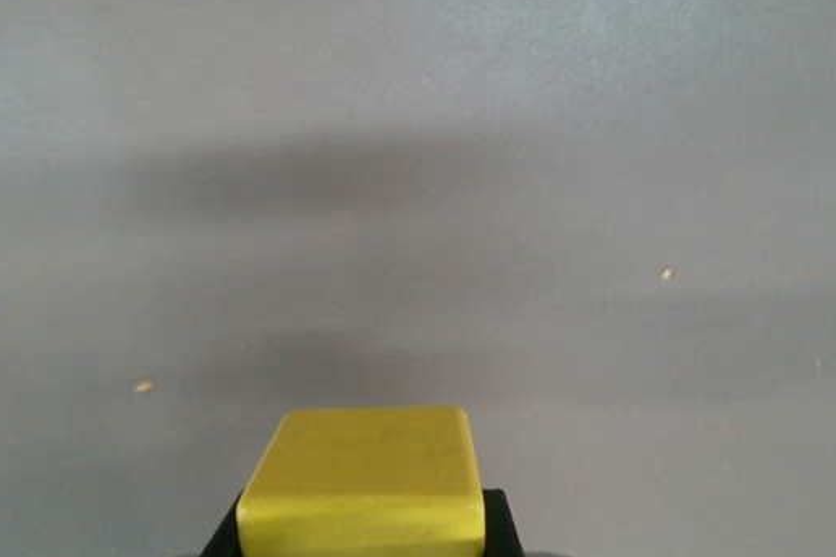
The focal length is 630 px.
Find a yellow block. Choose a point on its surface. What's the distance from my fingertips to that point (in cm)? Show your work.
Where the fingertips would meet: pixel (371, 519), depth ≈ 16.4 cm
Yellow block: pixel (361, 514), depth ≈ 12.6 cm
Ahead = object depth − fingertip depth = 12.6 − 16.4 = -3.8 cm
Right of the fingertips ≈ 0.0 cm
Down from the fingertips ≈ -1.5 cm
Total distance = √(ahead² + right² + down²) = √((-3.8)² + 0.0² + (-1.5)²) = 4.1 cm
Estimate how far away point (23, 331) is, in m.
0.298
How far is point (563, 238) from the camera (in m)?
0.269
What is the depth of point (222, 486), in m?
0.318
